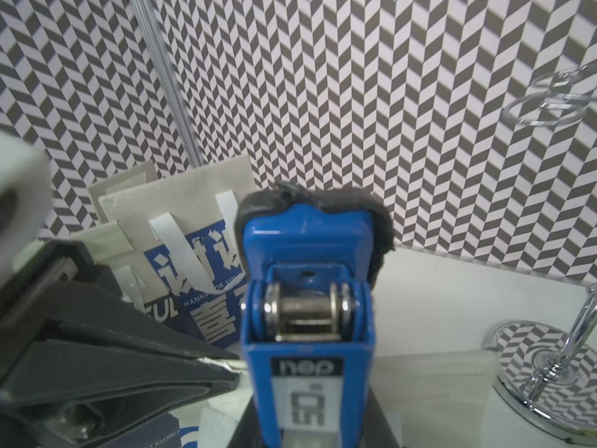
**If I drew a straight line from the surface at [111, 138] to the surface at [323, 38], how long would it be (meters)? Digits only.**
0.516

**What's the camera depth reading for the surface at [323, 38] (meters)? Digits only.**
0.468

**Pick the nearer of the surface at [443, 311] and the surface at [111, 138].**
surface at [443, 311]

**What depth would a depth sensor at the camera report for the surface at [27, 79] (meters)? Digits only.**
0.468

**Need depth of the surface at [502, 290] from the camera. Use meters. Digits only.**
0.469

